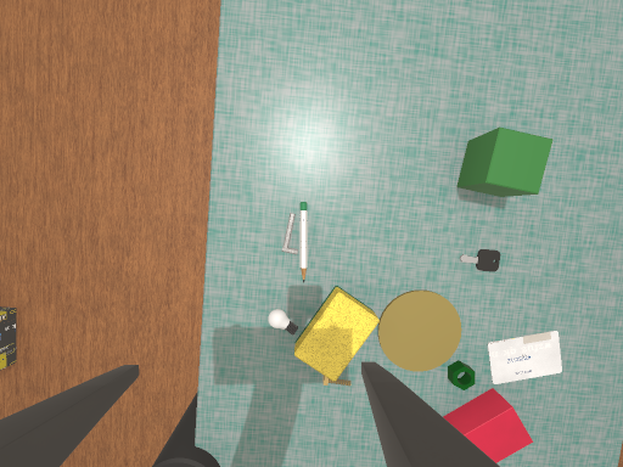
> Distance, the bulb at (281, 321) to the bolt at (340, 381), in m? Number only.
0.104
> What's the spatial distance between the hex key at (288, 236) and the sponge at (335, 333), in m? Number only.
0.117
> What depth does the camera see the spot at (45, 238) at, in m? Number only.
1.001
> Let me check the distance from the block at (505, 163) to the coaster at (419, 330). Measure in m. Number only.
0.200
